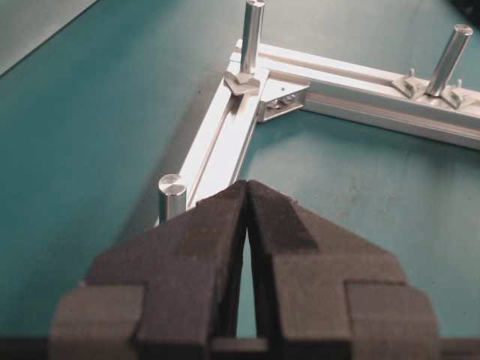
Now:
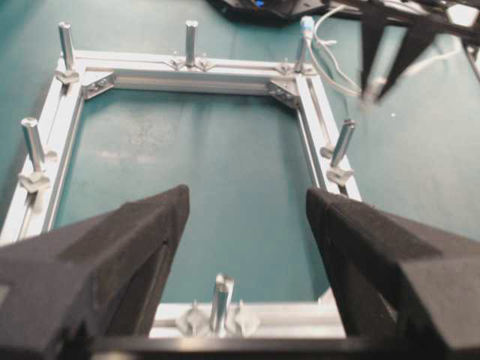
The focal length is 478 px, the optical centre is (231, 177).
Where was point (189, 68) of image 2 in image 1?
[429, 99]
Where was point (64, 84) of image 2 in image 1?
[233, 94]
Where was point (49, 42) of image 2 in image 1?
[220, 25]
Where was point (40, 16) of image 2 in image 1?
out of view
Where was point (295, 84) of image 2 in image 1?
out of view
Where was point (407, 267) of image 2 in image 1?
on the gripper
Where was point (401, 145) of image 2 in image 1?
out of view
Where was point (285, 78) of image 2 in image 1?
out of view
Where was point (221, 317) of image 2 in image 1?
out of view
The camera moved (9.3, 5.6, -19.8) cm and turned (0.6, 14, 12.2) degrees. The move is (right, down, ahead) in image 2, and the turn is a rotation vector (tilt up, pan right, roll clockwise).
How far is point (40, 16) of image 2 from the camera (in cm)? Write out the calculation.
Same point in image 1: out of view, so can't triangulate
Depth by eye ≈ 67.1 cm
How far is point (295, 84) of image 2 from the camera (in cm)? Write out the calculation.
Same point in image 1: out of view, so can't triangulate
Depth by eye ≈ 57.5 cm
